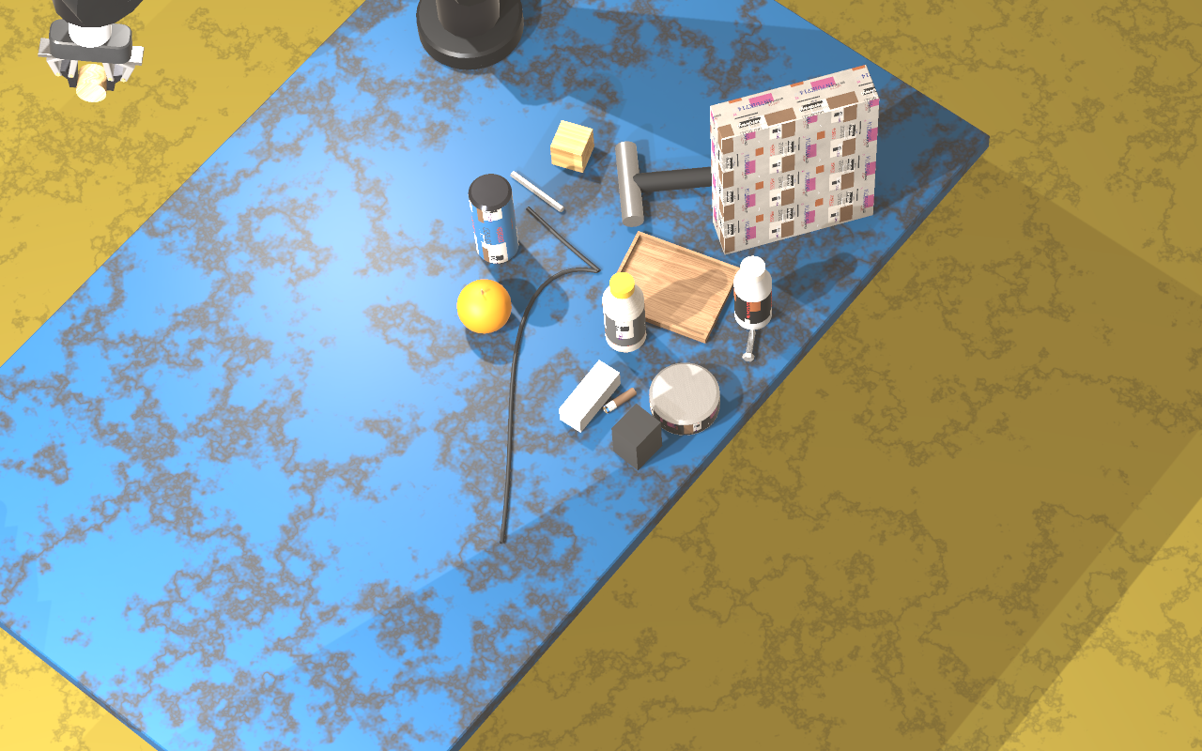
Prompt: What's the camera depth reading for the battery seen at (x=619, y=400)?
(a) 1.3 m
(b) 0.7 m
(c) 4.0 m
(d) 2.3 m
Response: (c) 4.0 m

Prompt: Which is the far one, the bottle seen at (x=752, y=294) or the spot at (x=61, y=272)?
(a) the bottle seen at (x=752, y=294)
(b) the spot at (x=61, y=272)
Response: (b) the spot at (x=61, y=272)

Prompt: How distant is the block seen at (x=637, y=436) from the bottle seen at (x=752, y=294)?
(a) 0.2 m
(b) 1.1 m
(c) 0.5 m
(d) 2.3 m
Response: (a) 0.2 m

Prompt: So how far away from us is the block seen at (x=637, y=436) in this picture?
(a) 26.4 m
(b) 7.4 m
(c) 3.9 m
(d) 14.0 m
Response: (c) 3.9 m

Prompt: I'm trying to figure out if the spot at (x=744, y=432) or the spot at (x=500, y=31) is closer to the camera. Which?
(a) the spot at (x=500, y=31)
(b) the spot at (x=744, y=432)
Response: (a) the spot at (x=500, y=31)

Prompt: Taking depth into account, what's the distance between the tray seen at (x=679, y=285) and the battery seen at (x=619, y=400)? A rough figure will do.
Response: 0.2 m

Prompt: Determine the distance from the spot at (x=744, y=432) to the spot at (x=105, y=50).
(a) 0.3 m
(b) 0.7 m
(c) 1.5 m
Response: (c) 1.5 m

